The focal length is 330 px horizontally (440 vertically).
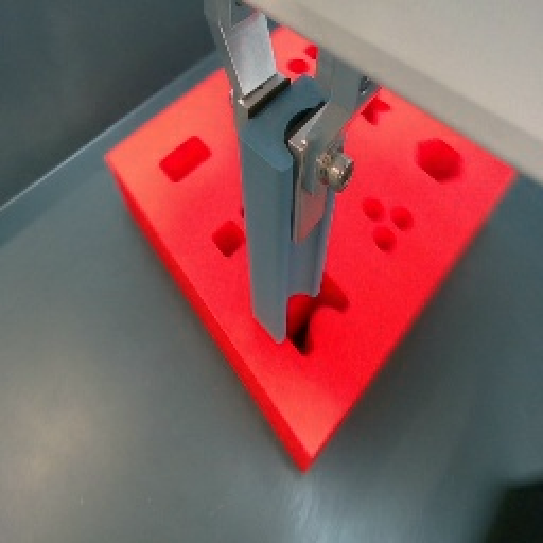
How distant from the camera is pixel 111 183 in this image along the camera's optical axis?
31.2 cm

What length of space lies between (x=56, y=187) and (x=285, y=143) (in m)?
0.28

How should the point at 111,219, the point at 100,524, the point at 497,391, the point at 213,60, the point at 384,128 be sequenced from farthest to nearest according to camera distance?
the point at 213,60 → the point at 111,219 → the point at 384,128 → the point at 497,391 → the point at 100,524

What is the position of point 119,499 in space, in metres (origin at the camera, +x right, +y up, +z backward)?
(-0.091, -0.107, -0.204)

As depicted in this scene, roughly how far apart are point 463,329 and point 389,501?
0.11 m

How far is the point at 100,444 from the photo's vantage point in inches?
8.57

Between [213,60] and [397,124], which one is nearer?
[397,124]

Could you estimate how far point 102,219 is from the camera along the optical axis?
0.29 m

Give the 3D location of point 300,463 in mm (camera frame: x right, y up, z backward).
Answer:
(21, -88, -202)

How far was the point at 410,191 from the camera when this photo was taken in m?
0.24

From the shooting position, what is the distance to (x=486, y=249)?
0.28 meters

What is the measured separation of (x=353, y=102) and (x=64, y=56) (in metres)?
0.30

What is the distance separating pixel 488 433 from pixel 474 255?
109mm

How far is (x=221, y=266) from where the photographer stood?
215 millimetres

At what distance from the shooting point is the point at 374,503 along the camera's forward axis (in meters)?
0.20

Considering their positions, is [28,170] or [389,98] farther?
[28,170]

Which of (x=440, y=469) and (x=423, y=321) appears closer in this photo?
(x=440, y=469)

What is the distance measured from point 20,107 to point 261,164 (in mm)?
275

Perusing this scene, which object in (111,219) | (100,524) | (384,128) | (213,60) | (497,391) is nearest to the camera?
(100,524)

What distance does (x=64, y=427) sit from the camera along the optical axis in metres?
0.22

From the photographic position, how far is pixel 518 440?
0.706ft

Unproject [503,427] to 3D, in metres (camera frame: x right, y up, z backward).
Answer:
(0.159, -0.078, -0.219)

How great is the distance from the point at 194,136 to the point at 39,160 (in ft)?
0.53
